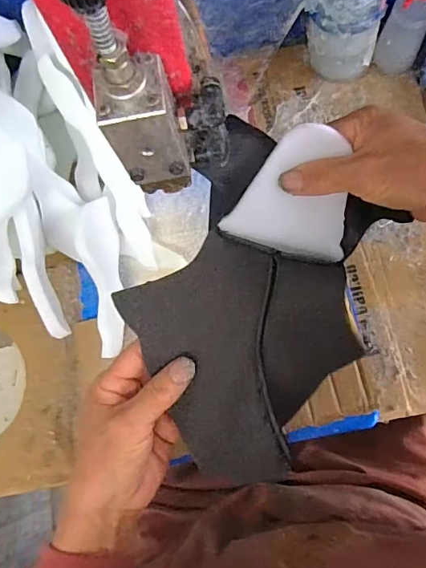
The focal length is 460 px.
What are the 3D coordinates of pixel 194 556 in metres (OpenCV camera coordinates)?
(-0.019, 0.285, 0.480)

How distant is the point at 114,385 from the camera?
1.125 ft

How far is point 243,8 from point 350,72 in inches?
5.97

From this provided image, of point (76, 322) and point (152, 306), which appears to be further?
point (76, 322)

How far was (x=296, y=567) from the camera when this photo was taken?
369 mm

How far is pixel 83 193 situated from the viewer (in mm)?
546

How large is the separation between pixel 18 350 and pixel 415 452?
0.461 meters

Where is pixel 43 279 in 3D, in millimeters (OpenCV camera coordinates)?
(-161, -4, 451)

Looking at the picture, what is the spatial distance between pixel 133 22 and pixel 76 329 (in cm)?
36.2

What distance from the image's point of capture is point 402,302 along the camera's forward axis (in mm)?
493

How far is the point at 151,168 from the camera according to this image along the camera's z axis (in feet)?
0.871

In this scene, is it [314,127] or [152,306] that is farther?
[152,306]

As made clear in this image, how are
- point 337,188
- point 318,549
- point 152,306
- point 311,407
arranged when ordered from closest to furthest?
point 337,188 < point 152,306 < point 318,549 < point 311,407

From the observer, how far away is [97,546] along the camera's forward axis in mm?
315

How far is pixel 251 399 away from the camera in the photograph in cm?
32.1

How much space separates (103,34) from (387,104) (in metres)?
0.470

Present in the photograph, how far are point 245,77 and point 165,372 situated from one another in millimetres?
426

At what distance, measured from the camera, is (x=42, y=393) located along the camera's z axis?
1.660 feet

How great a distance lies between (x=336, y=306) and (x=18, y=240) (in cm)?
31.1

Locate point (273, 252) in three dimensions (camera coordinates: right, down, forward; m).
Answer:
(0.046, -0.024, 0.343)

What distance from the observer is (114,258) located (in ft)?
1.627

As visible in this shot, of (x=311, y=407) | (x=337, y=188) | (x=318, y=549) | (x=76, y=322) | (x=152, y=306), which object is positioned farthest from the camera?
(x=76, y=322)

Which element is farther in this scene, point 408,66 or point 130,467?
point 408,66
